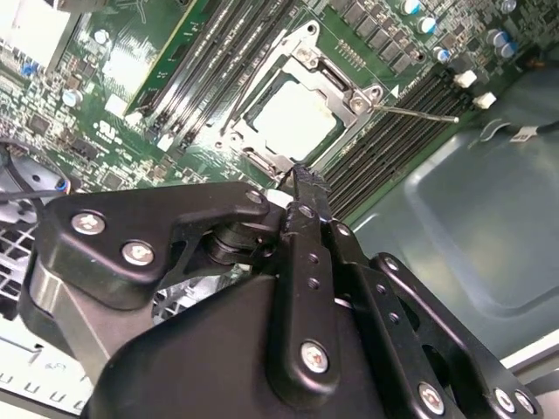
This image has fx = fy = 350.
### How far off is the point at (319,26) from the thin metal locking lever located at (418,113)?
0.083 meters.

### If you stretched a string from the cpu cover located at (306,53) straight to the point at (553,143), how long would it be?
0.141 meters.

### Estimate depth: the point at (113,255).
0.065 meters.

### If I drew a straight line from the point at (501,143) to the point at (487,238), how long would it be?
0.066 meters.

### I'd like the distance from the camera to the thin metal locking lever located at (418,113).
0.222 meters.

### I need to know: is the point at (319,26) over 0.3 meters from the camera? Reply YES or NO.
NO.

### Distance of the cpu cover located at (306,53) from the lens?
0.204 meters.

